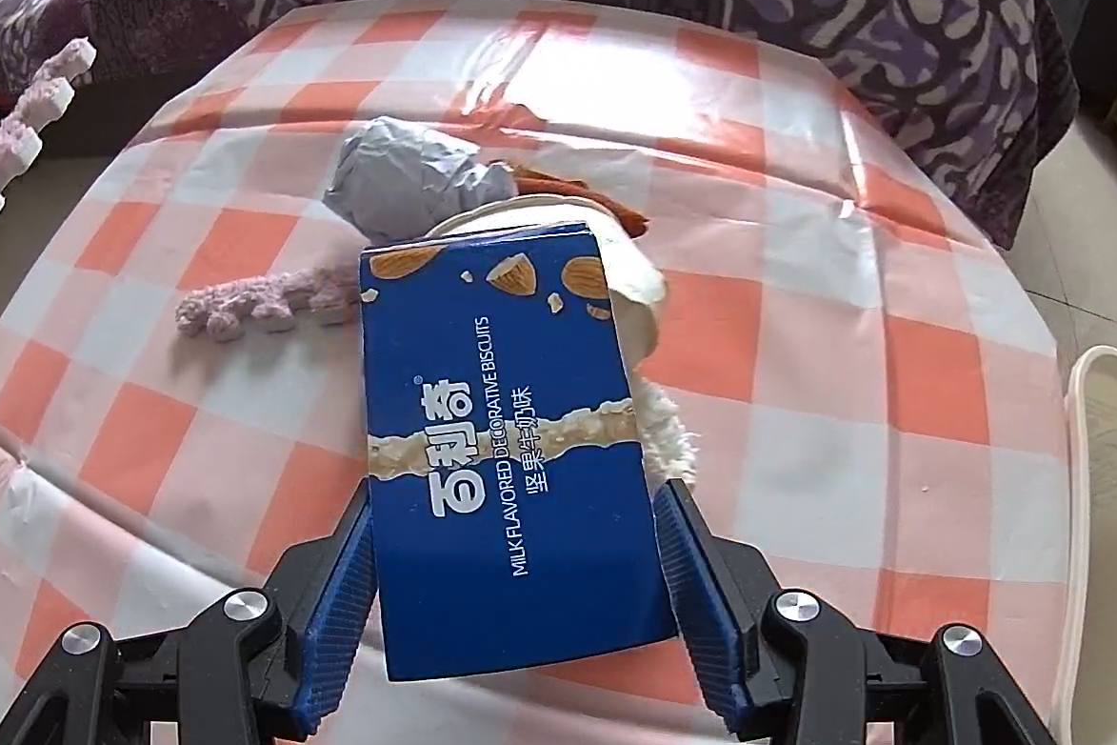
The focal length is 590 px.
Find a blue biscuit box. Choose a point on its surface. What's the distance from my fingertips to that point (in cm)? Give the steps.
Where the fingertips would meet: at (530, 511), depth ≈ 12.9 cm
Blue biscuit box: at (512, 515), depth ≈ 10.4 cm
Ahead = object depth - fingertip depth = 10.4 - 12.9 = -2.5 cm
Right of the fingertips ≈ -0.4 cm
Down from the fingertips ≈ -0.6 cm
Total distance = sqrt(ahead^2 + right^2 + down^2) = sqrt((-2.5)^2 + (-0.4)^2 + (-0.6)^2) = 2.6 cm
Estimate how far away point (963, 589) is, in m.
0.159
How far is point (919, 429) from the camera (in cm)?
19.4
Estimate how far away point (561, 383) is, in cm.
11.5
